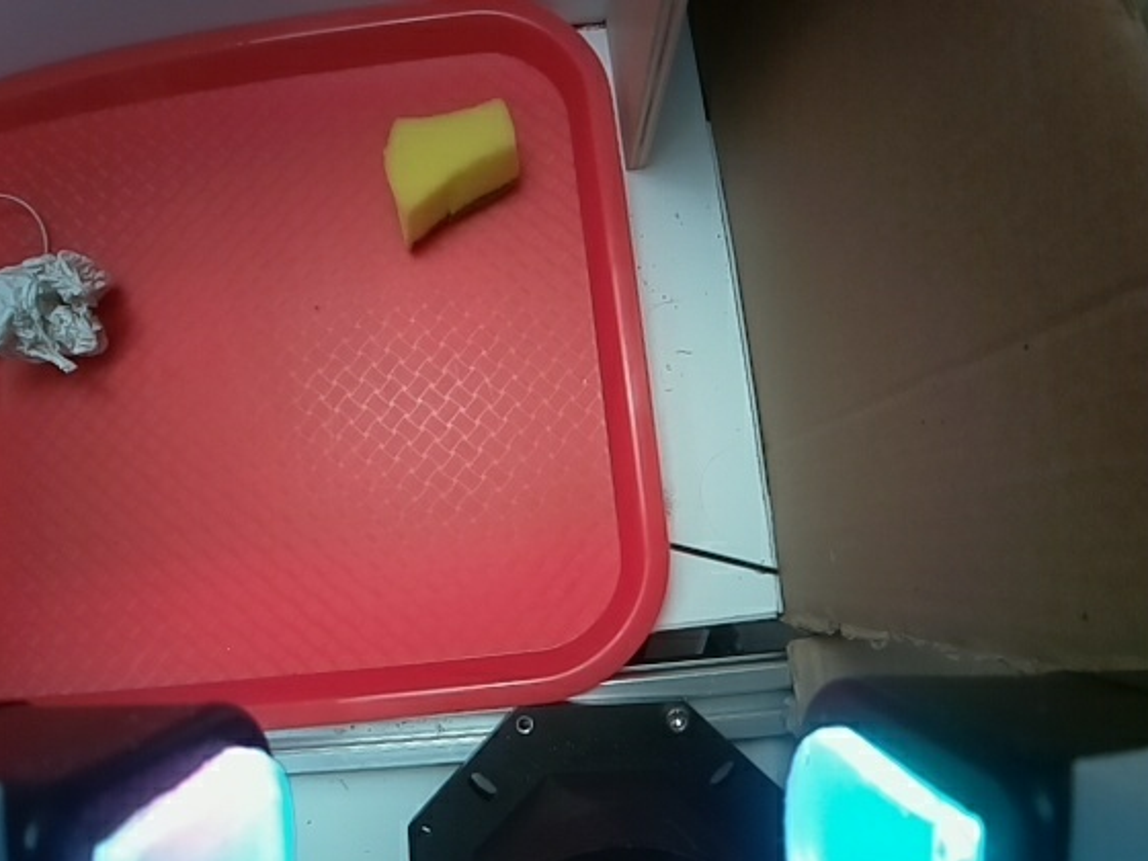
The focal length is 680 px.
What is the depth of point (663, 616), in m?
0.286
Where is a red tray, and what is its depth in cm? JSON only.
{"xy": [609, 513], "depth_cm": 28.7}
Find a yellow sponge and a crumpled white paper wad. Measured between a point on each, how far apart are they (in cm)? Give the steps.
Yellow sponge: at (447, 171), depth ≈ 26.5 cm
Crumpled white paper wad: at (37, 310), depth ≈ 27.6 cm
Gap in the image plane ≈ 18.4 cm
Depth gap = 27.6 − 26.5 = 1.1 cm
Total distance = √(gap in the image plane² + depth gap²) = √(18.4² + 1.1²) = 18.4 cm
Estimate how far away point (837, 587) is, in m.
0.236
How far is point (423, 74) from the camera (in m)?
0.302
